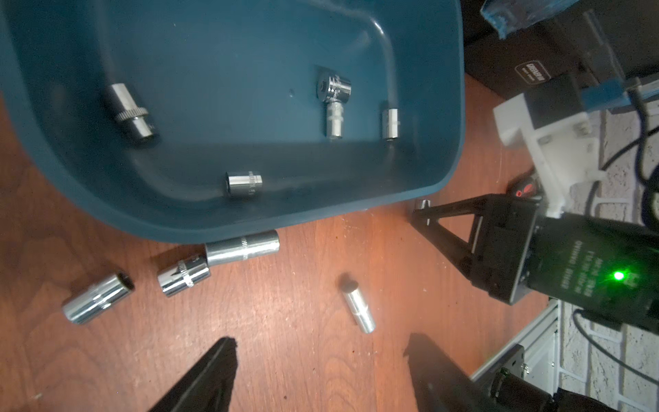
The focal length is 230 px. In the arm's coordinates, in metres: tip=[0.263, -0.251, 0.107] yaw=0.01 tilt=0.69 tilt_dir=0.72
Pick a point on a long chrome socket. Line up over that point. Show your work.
Long chrome socket: pixel (242, 248)
Going straight down, the gripper lands at: (259, 274)
Error right in the image ≈ -0.016 m
Error up in the image ≈ 0.023 m
Image right, in the arm's axes = (cos(yaw), sin(yaw)) = (cos(0.01), sin(0.01)) = (1.000, 0.010)
Image up, in the arm's axes = (-sin(yaw), cos(yaw)) = (-0.010, 1.000)
Move = error right × image right + error up × image up = -0.016 × (1.000, 0.010) + 0.023 × (-0.010, 1.000) = (-0.016, 0.023) m
Target = tip + move = (0.263, -0.251) + (-0.016, 0.023) = (0.247, -0.228) m
Distance to move = √((-0.016)² + 0.023²) = 0.028 m
Already lined up (within 0.02 m)? 0.028 ≥ 0.02, so no
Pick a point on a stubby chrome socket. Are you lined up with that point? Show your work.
Stubby chrome socket: pixel (183, 276)
Going straight down, the gripper lands at: (259, 274)
Error right in the image ≈ -0.050 m
Error up in the image ≈ 0.011 m
Image right, in the arm's axes = (cos(yaw), sin(yaw)) = (cos(0.01), sin(0.01)) = (1.000, 0.010)
Image up, in the arm's axes = (-sin(yaw), cos(yaw)) = (-0.010, 1.000)
Move = error right × image right + error up × image up = -0.050 × (1.000, 0.010) + 0.011 × (-0.010, 1.000) = (-0.050, 0.010) m
Target = tip + move = (0.263, -0.251) + (-0.050, 0.010) = (0.213, -0.241) m
Distance to move = √((-0.050)² + 0.010²) = 0.051 m
Lined up (within 0.02 m)? 0.051 ≥ 0.02, so no
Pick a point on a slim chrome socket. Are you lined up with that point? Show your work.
Slim chrome socket: pixel (358, 302)
Going straight down, the gripper lands at: (259, 274)
Error right in the image ≈ 0.086 m
Error up in the image ≈ -0.036 m
Image right, in the arm's axes = (cos(yaw), sin(yaw)) = (cos(0.01), sin(0.01)) = (1.000, 0.010)
Image up, in the arm's axes = (-sin(yaw), cos(yaw)) = (-0.010, 1.000)
Move = error right × image right + error up × image up = 0.086 × (1.000, 0.010) + (-0.036) × (-0.010, 1.000) = (0.086, -0.035) m
Target = tip + move = (0.263, -0.251) + (0.086, -0.035) = (0.349, -0.286) m
Distance to move = √(0.086² + (-0.035)²) = 0.093 m
Lined up (within 0.02 m)? 0.093 ≥ 0.02, so no
